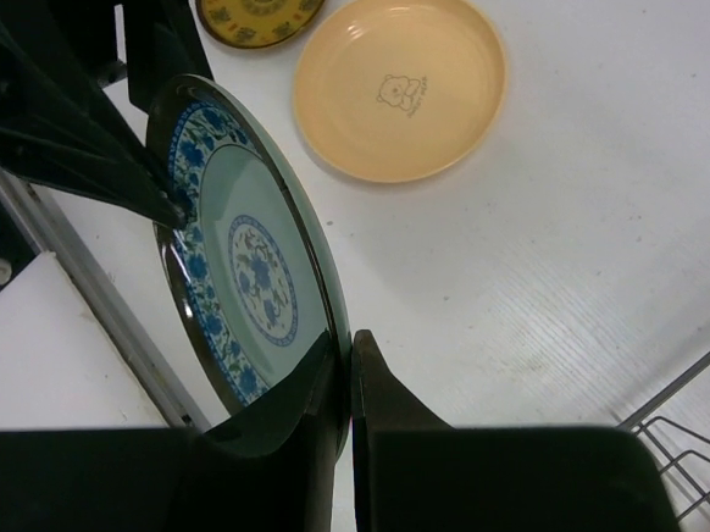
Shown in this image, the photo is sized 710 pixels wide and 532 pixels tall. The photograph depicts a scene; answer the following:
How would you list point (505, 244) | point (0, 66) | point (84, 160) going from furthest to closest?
point (505, 244), point (84, 160), point (0, 66)

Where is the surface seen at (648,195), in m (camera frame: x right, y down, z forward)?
(0.249, -0.060, 0.403)

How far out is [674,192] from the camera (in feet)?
1.310

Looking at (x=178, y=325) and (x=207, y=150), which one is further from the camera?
(x=178, y=325)

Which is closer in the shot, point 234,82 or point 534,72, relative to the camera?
point 534,72

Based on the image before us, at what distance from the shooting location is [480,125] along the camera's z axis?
1.426ft

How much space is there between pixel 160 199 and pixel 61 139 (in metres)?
0.045

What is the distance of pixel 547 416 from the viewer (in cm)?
38.5

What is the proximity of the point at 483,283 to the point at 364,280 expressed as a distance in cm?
10.6

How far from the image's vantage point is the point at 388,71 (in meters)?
0.471

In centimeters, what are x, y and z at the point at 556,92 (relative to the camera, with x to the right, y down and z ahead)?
(18.4, -15.8, 43.7)

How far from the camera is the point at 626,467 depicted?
0.031 metres

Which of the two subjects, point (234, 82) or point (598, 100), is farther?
point (234, 82)

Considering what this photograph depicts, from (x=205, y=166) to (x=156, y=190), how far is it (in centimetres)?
3.1

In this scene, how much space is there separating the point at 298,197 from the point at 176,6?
0.474 feet

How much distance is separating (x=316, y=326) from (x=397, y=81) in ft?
1.196

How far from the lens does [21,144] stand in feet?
0.670

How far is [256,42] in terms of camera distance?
505mm

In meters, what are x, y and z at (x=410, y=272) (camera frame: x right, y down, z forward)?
(0.050, 0.006, 0.432)

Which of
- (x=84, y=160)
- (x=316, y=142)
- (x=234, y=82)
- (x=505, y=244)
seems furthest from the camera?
(x=234, y=82)

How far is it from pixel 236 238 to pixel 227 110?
6.2 centimetres

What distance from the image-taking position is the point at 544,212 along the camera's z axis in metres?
0.418

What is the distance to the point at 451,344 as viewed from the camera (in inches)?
16.21
